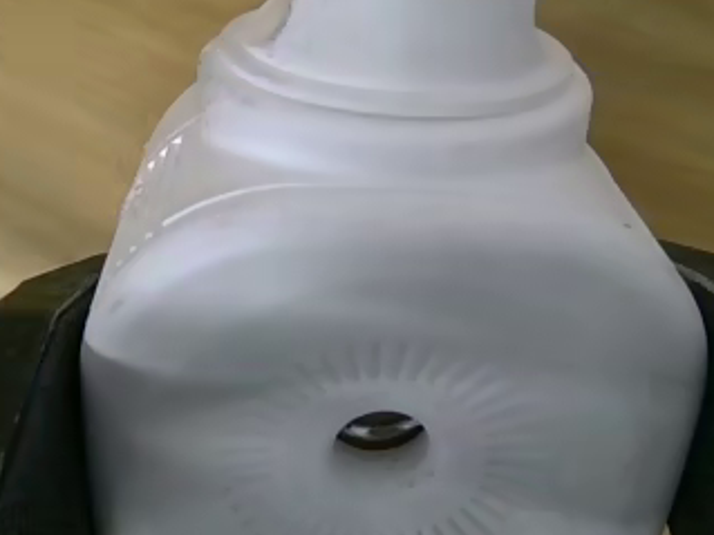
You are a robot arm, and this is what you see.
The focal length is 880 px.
measured depth of the mosquito repellent heater at (392, 419):
8.2cm
measured depth of the spot at (370, 34):
7.1cm
measured depth of the spot at (330, 471):
8.1cm
measured depth of the spot at (388, 1):
6.9cm
measured depth of the spot at (287, 54):
7.4cm
